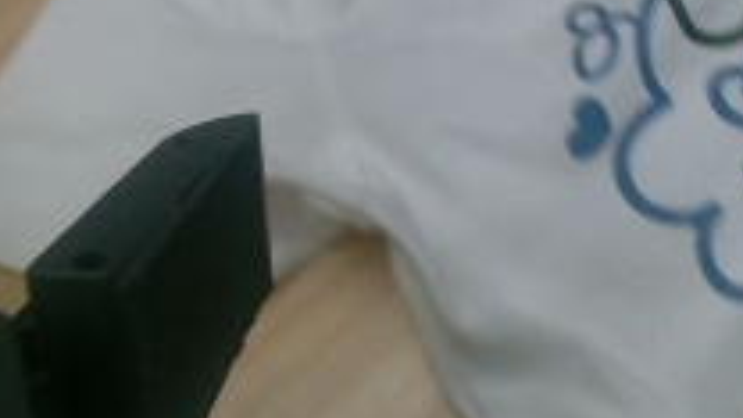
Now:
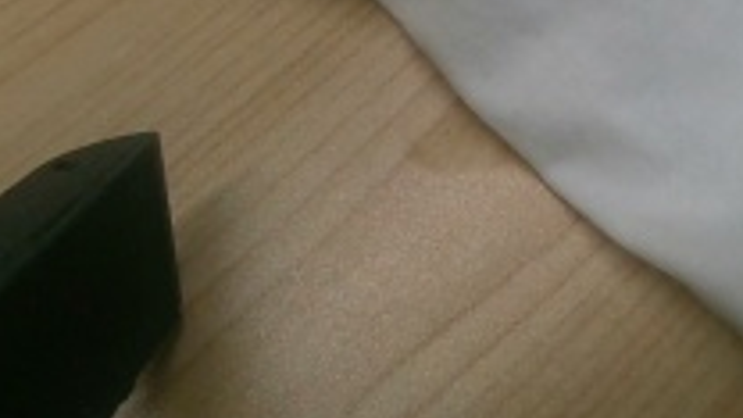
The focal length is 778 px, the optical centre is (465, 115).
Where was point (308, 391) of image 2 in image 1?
out of view
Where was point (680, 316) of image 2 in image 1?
out of view
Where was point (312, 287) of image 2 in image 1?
out of view
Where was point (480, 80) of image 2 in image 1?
out of view
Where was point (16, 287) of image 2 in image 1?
on the gripper
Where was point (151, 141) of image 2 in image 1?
on the gripper
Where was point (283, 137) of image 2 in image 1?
out of view
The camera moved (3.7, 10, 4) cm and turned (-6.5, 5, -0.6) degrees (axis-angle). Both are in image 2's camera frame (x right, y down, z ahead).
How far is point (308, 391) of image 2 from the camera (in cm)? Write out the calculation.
Same point in image 1: out of view, so can't triangulate
Estimated depth ≈ 9.5 cm
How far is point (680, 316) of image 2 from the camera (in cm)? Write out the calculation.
Same point in image 1: out of view, so can't triangulate
Estimated depth ≈ 9.9 cm
